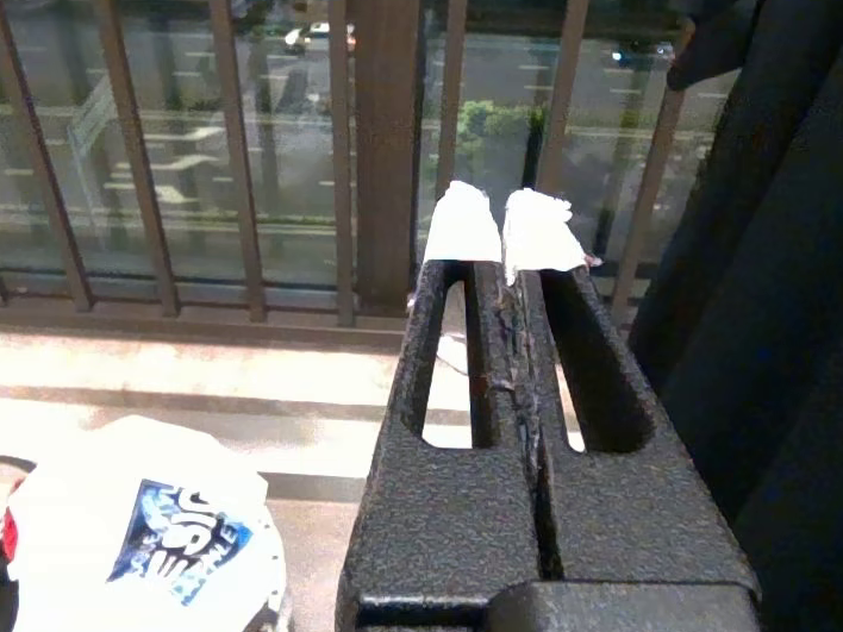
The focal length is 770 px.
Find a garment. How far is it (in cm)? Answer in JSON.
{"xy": [143, 525], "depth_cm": 81.2}
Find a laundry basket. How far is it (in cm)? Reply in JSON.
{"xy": [88, 542], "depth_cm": 79.2}
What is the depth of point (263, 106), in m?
0.939
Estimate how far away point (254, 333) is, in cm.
113.5
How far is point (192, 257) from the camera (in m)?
1.114
